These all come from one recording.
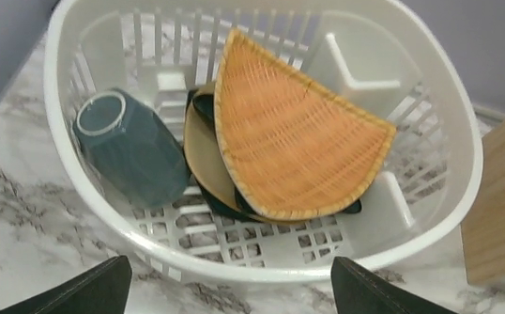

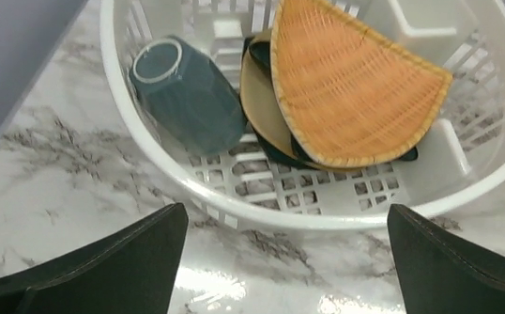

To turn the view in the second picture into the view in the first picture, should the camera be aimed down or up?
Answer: up
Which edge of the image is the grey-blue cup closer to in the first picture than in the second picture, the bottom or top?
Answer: bottom
